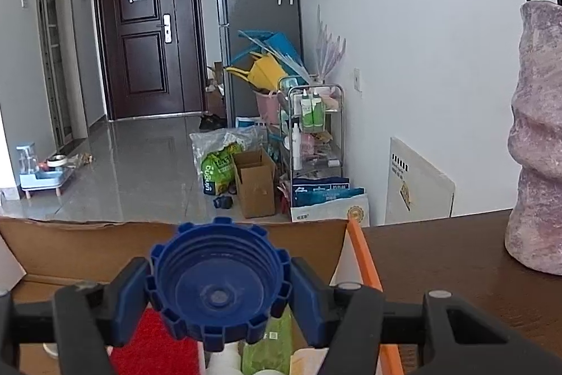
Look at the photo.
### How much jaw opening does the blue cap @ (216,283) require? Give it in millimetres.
My estimate is 46 millimetres.

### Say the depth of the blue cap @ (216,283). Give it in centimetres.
About 13.9 centimetres from the camera.

